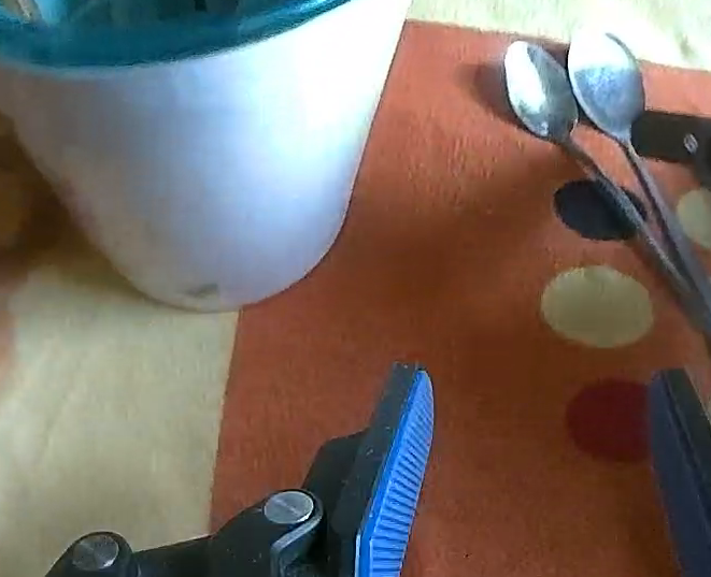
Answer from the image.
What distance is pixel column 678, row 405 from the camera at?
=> Estimated at 9.8 cm.
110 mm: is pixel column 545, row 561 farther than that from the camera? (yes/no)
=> Yes
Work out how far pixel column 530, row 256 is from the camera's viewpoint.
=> Roughly 22.1 cm.
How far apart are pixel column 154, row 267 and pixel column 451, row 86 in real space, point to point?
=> Estimated: 14.4 cm.
